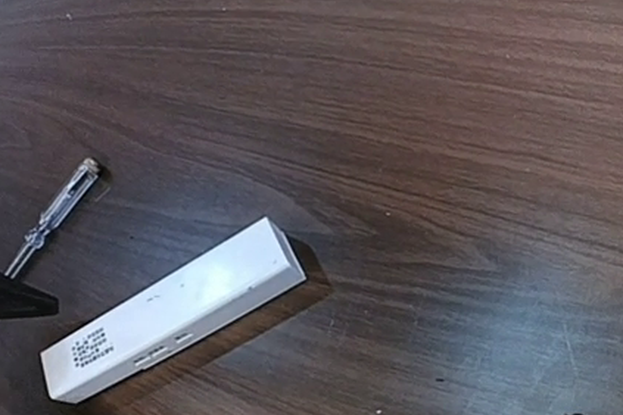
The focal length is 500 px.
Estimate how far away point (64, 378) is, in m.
0.220
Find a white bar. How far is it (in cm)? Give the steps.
Pixel: (252, 268)
Edges: (150, 287), (185, 346)
Size in pixels = √((185 − 150)² + (346 − 287)²) = 69 px
True size ≈ 3.3 cm
Distance = focal length × true size ÷ size in pixels = 500 × 3.3 ÷ 69 = 23.9 cm
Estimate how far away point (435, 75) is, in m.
0.271
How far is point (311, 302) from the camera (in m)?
0.232
